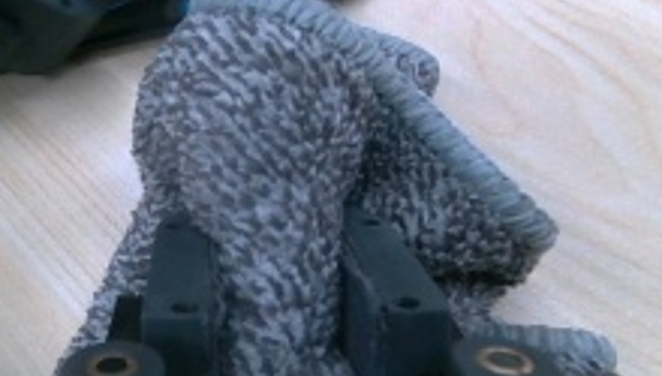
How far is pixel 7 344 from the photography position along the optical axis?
122 millimetres

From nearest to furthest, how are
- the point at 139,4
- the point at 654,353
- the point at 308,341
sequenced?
the point at 308,341 < the point at 654,353 < the point at 139,4

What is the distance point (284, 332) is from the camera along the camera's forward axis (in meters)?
0.080

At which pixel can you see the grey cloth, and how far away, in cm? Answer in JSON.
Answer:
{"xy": [326, 163], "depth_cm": 9.0}

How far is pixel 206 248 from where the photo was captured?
83 millimetres

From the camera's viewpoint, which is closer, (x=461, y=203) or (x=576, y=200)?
(x=461, y=203)

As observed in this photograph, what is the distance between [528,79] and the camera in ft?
0.511

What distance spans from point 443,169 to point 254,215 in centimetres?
3.0

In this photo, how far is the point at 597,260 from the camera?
13.4 centimetres

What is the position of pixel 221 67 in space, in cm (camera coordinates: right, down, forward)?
(-1.5, -1.7, 9.0)

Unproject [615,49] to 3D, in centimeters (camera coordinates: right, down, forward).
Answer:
(6.2, -3.0, 16.0)

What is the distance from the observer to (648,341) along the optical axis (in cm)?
12.7

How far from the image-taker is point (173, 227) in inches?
3.45

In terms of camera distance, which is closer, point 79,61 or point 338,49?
point 338,49

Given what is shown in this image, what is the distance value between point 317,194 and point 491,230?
0.027m

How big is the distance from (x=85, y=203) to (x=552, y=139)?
0.100 meters

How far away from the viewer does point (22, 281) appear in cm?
12.8

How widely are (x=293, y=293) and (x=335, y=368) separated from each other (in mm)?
11
